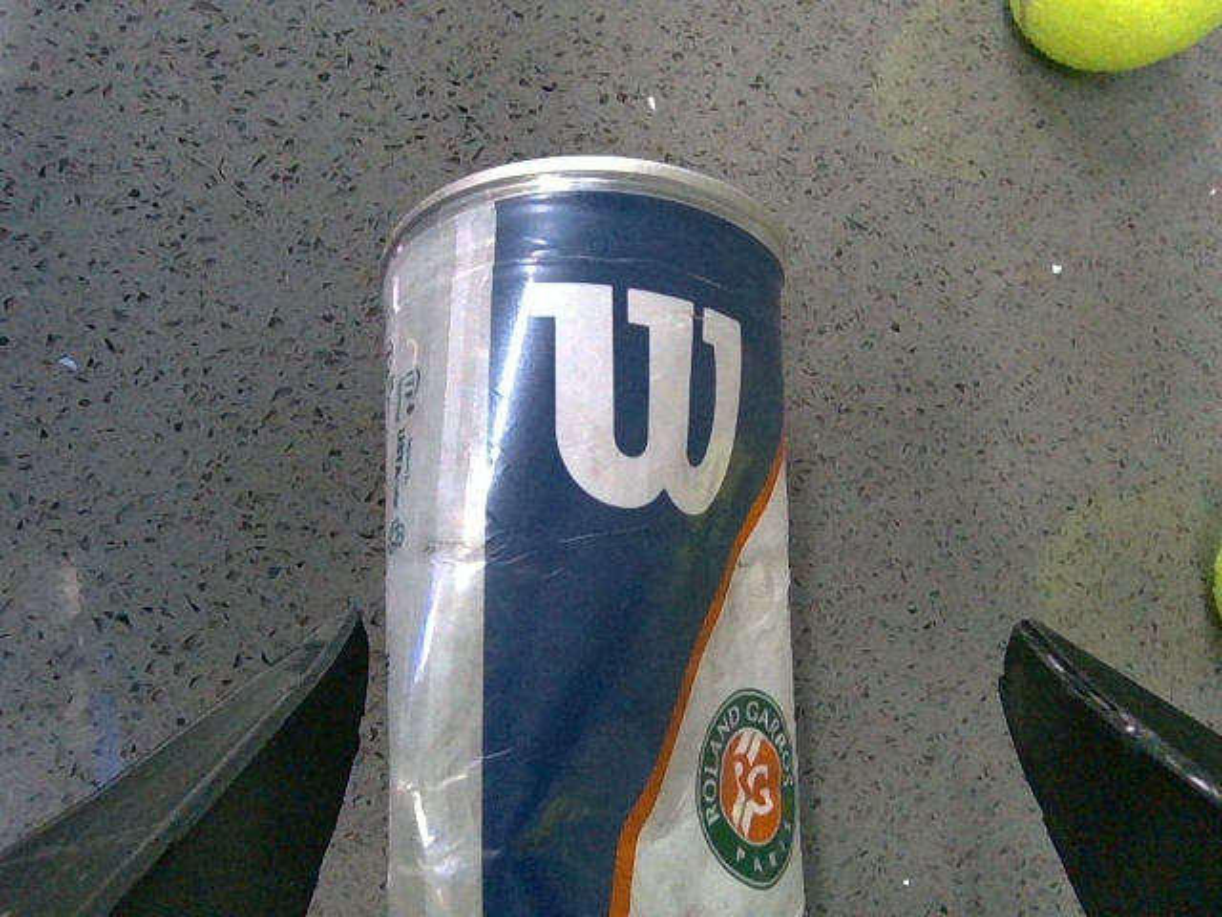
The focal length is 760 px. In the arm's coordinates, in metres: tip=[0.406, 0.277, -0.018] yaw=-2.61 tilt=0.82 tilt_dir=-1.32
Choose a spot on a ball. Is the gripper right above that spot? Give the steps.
Ball: at (1096, 37)
Where the gripper would land: (656, 639)
Offset right in the image ≈ 0.145 m
Offset up in the image ≈ 0.174 m
Image right, in the arm's axes = (cos(yaw), sin(yaw)) = (cos(-2.61), sin(-2.61)) = (-0.862, -0.507)
Image up, in the arm's axes = (-sin(yaw), cos(yaw)) = (0.507, -0.862)
Move = offset right × image right + offset up × image up = 0.145 × (-0.862, -0.507) + 0.174 × (0.507, -0.862) = (-0.037, -0.224) m
Goal = tip + move = (0.406, 0.277) + (-0.037, -0.224) = (0.369, 0.053) m
Distance to move = √((-0.037)² + (-0.224)²) = 0.227 m
Lined up (within 0.02 m)? 0.227 ≥ 0.02, so no
